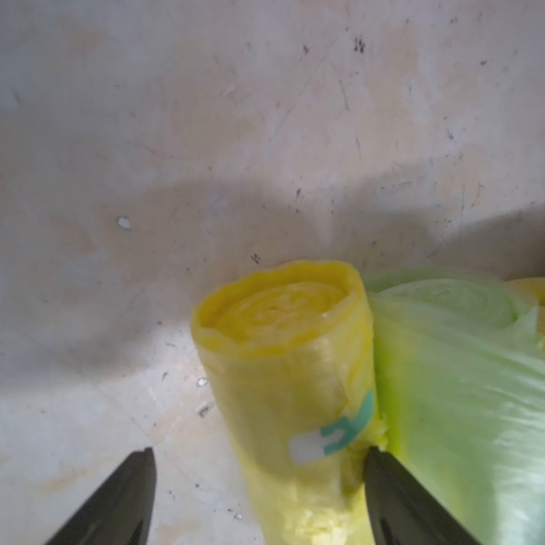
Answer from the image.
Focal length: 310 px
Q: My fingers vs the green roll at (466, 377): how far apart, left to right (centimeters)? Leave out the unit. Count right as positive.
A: 5.4
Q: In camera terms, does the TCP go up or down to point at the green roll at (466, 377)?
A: up
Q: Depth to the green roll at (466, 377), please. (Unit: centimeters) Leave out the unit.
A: 7.7
